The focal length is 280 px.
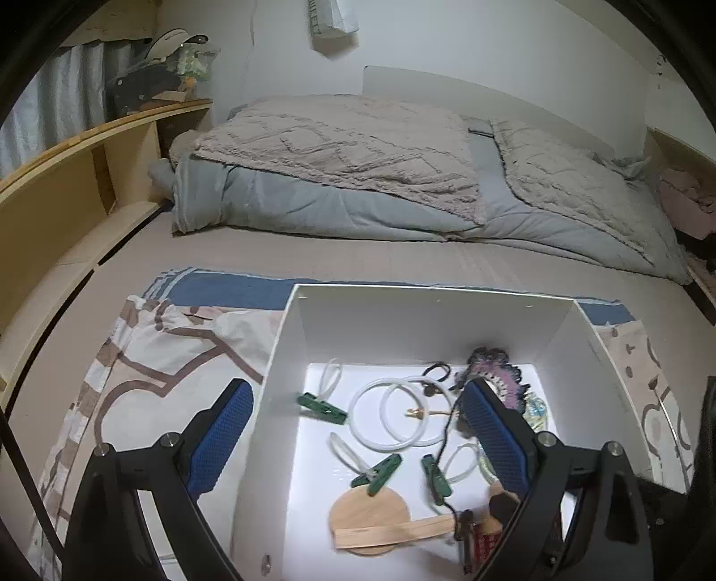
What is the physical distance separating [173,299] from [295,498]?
0.33m

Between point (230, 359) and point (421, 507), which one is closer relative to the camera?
point (421, 507)

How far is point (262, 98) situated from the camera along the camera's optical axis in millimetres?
696

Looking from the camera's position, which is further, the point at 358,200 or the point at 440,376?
the point at 358,200

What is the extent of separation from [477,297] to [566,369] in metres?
0.15

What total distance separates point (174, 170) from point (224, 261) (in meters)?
0.36

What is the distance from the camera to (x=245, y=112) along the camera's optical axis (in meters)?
0.56

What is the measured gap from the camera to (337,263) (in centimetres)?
49.5

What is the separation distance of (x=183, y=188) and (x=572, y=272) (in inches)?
36.92

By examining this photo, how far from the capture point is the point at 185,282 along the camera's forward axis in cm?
39.5

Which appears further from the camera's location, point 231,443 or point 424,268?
point 424,268

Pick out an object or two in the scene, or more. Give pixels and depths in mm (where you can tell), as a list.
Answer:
- wooden shelf (67,188)
- folded grey quilt (358,178): 548 mm
- patterned cloth (148,357): 274 mm

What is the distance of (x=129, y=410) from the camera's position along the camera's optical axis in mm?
222

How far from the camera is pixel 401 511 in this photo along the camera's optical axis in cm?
18.2

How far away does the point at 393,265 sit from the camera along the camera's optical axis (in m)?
0.50

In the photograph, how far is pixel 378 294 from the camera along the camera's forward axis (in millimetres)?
246

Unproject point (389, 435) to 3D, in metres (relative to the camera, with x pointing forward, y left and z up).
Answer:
(0.252, -0.034, -0.129)

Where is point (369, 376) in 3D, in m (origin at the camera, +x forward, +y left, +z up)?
(0.305, -0.016, -0.080)
